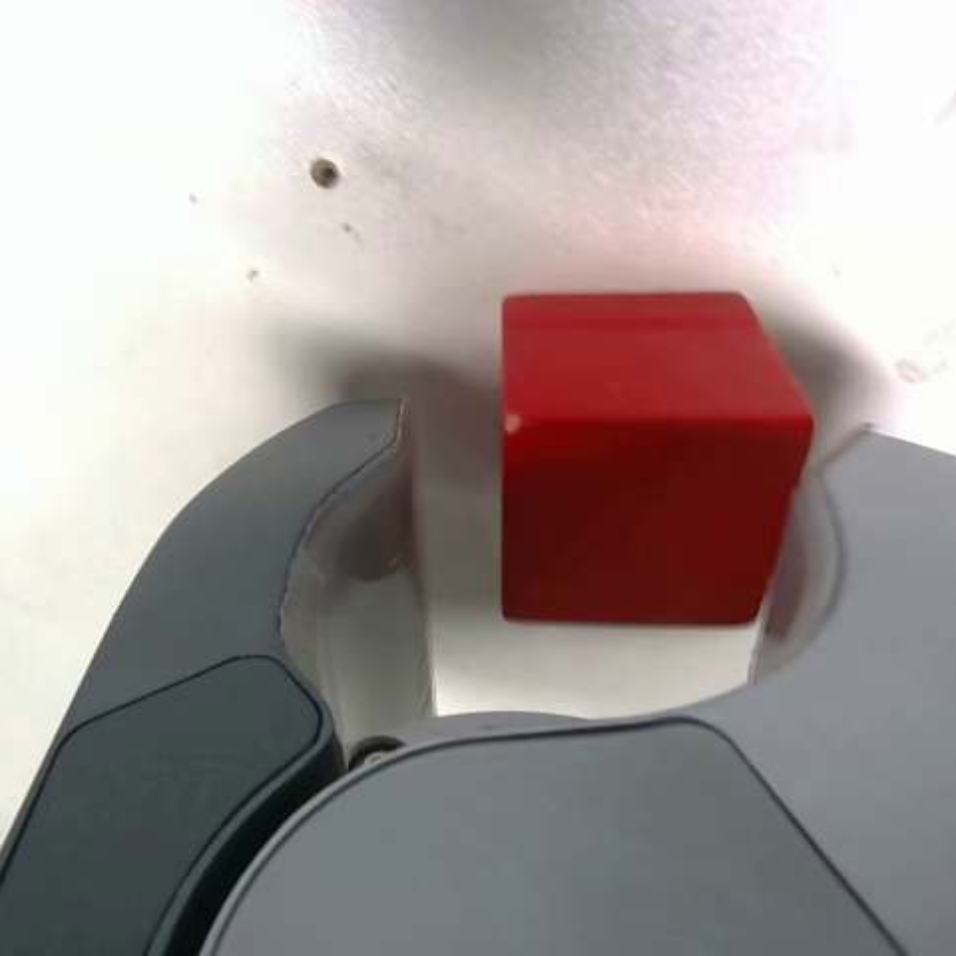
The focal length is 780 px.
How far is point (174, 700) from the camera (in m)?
0.07
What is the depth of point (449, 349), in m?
0.14
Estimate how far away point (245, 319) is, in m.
0.14
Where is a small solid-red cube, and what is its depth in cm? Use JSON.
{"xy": [658, 423], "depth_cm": 10.1}
